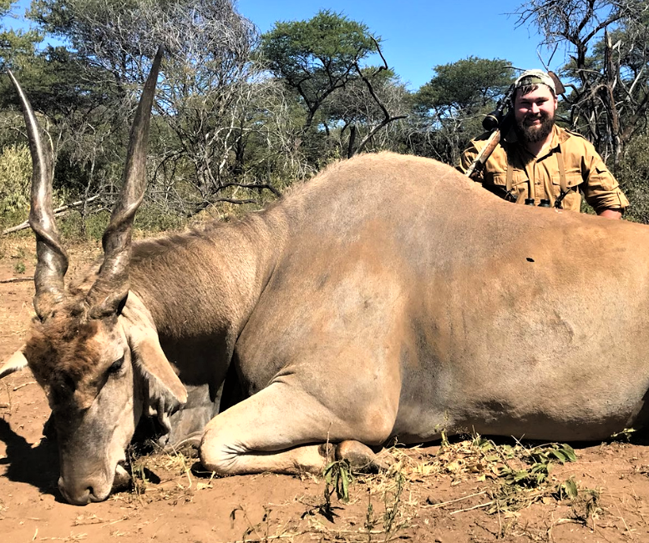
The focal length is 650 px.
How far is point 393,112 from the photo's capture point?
18702mm

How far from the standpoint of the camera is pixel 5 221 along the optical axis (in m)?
13.7

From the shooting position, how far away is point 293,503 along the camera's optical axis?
3.17 m

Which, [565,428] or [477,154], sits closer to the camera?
[565,428]

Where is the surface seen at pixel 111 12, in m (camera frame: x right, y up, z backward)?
(-6.27, 7.66, -19.35)

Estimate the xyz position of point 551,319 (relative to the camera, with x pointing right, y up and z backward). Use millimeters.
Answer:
(1263, -264, -3574)

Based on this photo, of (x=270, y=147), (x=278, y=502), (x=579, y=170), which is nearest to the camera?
(x=278, y=502)

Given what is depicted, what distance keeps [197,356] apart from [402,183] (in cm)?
165

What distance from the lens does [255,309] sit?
4014 mm

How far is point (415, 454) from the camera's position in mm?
3757

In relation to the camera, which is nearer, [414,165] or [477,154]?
[414,165]

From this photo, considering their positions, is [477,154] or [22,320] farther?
[22,320]

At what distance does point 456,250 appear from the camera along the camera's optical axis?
380cm

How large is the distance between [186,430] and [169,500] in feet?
2.05

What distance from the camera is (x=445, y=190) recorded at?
4.08 meters

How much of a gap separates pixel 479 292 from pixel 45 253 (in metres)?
2.31

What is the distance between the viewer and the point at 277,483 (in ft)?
11.1

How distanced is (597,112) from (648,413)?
11077 mm

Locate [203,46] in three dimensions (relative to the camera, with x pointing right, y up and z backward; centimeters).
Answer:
(-291, 544, -1575)

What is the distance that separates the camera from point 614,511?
3019 millimetres

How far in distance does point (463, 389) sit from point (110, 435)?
189cm

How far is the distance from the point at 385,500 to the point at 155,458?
4.66ft

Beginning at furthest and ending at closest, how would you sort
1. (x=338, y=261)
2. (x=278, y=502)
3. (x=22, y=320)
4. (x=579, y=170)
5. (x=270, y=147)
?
(x=270, y=147), (x=22, y=320), (x=579, y=170), (x=338, y=261), (x=278, y=502)
